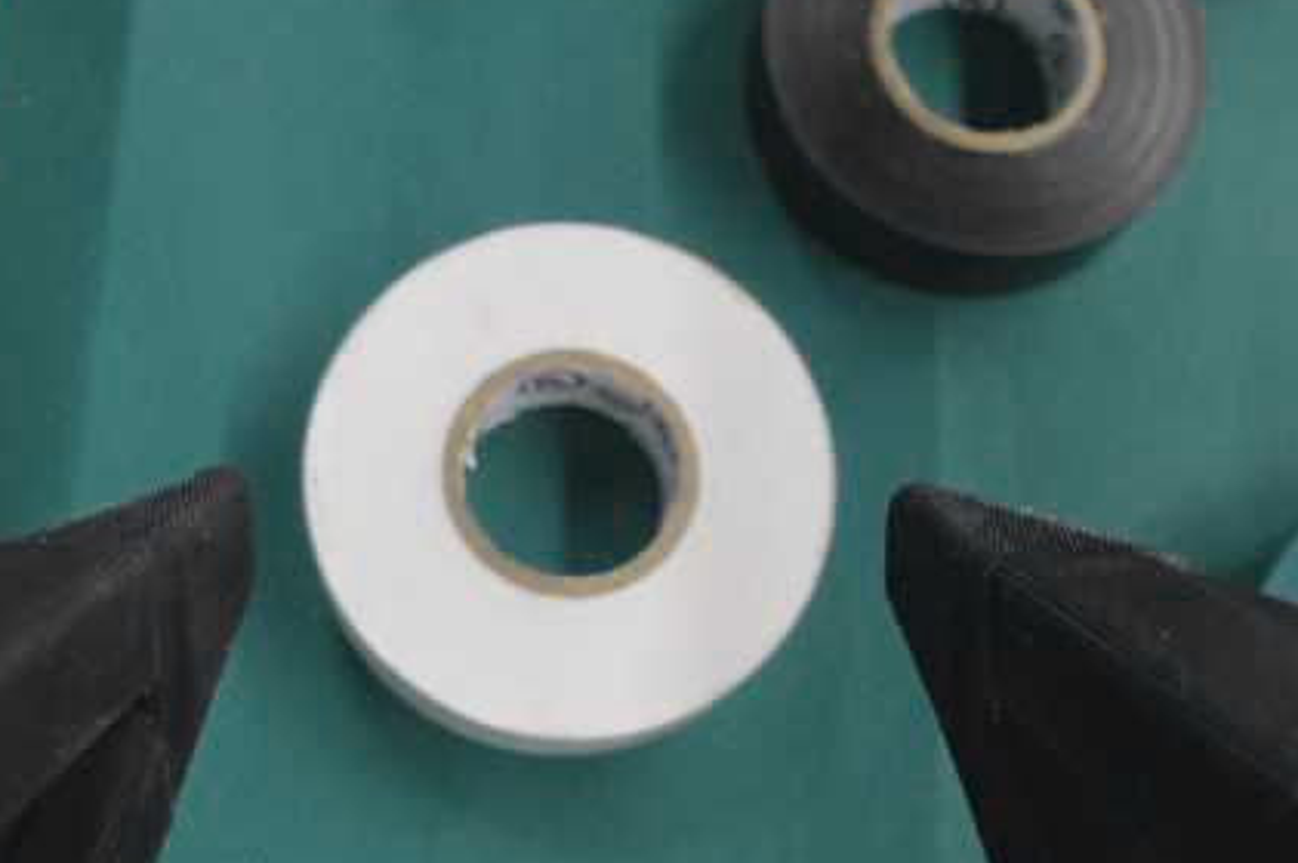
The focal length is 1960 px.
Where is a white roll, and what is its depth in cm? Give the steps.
Pixel: (608, 322)
Endpoints: (306, 488), (833, 488)
Size in the image = 833 - 306 = 527 px
Physical size ≈ 7.4 cm
Distance = focal length · physical size / size in the image = 1960 · 7.4 / 527 = 27.5 cm
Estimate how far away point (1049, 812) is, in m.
0.139
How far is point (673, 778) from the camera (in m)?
0.283
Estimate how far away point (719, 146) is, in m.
0.312
